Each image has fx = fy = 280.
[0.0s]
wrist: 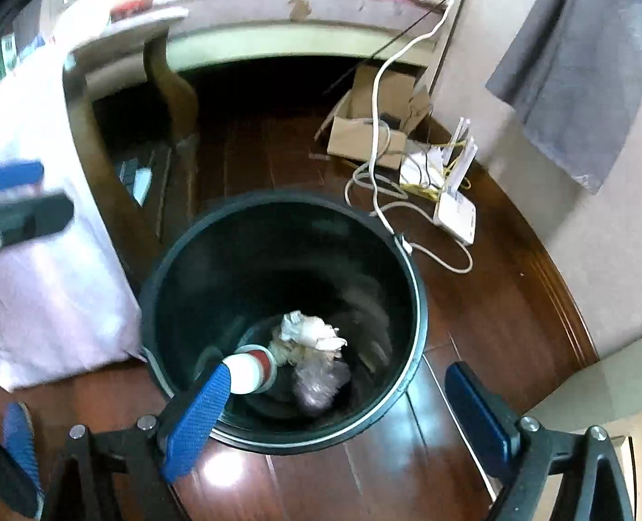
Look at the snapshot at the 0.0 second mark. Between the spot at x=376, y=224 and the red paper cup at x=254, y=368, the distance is 21 centimeters.
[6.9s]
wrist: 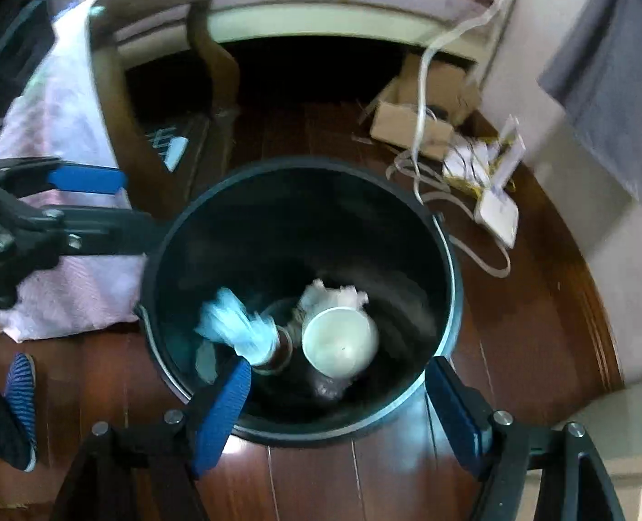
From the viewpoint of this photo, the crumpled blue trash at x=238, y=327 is 28 centimeters away.
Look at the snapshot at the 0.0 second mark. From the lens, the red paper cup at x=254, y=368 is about 30 centimeters away.
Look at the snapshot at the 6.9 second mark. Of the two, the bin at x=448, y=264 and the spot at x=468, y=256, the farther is the spot at x=468, y=256.
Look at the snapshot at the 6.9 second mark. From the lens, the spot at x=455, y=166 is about 61 centimeters away.
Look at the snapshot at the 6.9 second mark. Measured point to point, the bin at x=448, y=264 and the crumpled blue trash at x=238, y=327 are 21 centimeters apart.
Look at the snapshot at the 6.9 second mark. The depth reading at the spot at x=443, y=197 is 58 centimeters.
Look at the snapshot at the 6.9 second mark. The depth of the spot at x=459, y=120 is 58 centimeters.
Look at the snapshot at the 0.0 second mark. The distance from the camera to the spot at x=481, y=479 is 31 centimeters.
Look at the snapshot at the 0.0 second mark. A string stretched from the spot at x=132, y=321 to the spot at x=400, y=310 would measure 31 centimeters.
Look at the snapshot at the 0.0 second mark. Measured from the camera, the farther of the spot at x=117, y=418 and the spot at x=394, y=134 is the spot at x=394, y=134.
